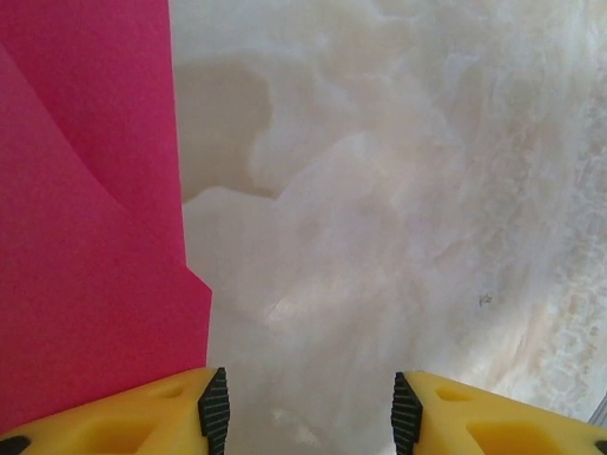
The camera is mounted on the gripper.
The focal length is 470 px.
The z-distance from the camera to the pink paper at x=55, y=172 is 6.5 cm.
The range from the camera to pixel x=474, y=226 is 17.8 cm.
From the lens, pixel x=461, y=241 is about 17.2 cm away.
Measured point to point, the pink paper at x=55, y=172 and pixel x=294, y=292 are 6.1 cm apart.
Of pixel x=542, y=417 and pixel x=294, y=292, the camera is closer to pixel x=542, y=417.
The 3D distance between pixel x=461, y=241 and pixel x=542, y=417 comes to 10.8 cm.
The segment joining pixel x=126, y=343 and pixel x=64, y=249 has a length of 2.0 cm.
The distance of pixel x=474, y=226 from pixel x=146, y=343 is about 13.5 cm.
